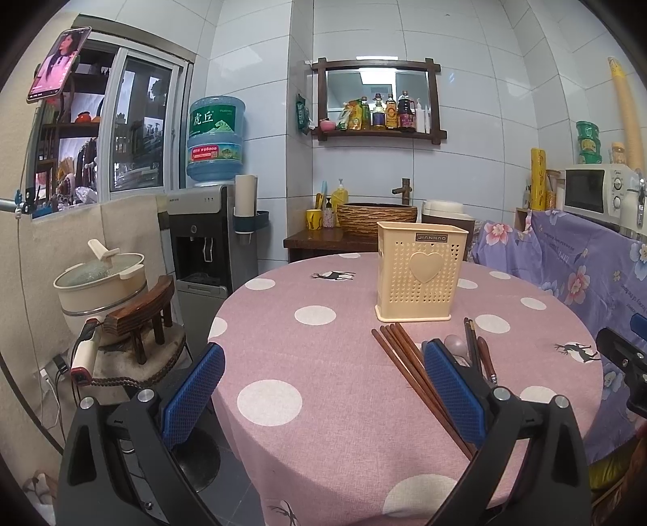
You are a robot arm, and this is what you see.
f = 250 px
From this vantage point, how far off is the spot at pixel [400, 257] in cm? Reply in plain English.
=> 35.7 centimeters, roughly.
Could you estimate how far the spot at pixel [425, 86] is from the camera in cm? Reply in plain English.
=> About 108.0 centimeters from the camera.
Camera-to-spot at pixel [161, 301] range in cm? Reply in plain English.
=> 44.7 centimeters or so.
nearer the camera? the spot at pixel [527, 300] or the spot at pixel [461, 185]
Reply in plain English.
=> The spot at pixel [527, 300], it seems.
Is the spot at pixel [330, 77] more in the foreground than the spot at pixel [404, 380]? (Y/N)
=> N.
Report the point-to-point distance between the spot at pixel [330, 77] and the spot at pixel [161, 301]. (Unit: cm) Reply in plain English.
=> Roughly 151.8 centimeters in a straight line.
